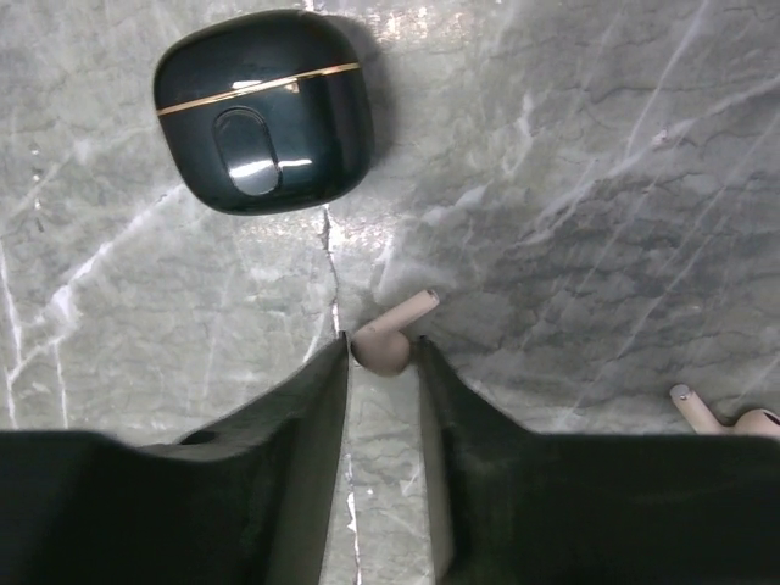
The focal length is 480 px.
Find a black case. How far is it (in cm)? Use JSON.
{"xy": [261, 100], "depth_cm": 10.5}
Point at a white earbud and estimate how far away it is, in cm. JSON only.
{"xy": [380, 346], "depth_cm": 14.8}
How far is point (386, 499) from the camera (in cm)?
18.6
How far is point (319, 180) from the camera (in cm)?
11.5
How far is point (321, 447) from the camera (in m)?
0.097
